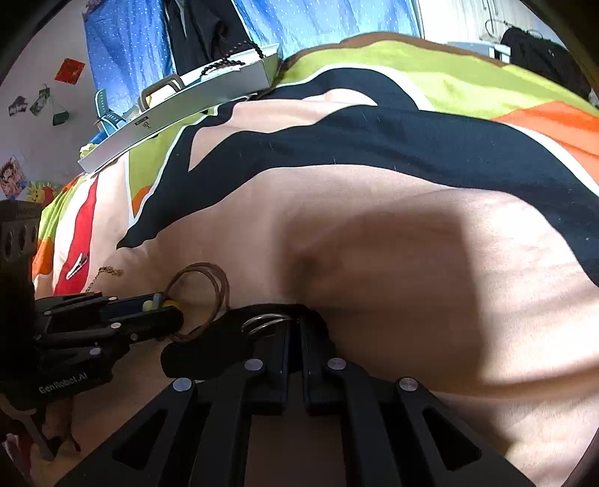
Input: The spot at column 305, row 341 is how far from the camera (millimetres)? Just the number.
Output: 90
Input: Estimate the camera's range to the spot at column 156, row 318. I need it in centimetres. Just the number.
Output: 12.2
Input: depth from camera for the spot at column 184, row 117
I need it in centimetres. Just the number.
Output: 21.1
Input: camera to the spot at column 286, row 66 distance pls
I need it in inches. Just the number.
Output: 9.0
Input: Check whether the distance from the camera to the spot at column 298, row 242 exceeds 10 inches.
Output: nope
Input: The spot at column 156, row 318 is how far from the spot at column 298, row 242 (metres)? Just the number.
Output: 0.100
